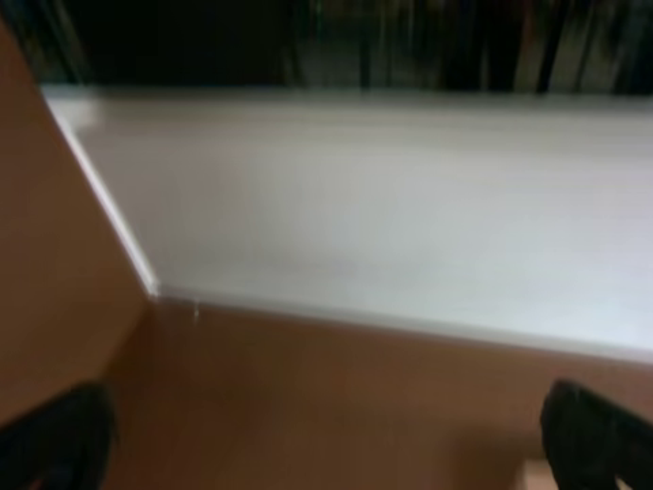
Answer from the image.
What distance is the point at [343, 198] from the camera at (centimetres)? 61.8 centimetres
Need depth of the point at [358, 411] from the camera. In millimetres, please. 662 millimetres
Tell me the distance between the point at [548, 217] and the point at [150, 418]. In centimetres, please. 64.9 centimetres
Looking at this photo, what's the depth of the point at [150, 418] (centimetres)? 68.7 centimetres
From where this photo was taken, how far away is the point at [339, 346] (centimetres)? 75.5 centimetres
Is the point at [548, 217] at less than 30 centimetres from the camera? no
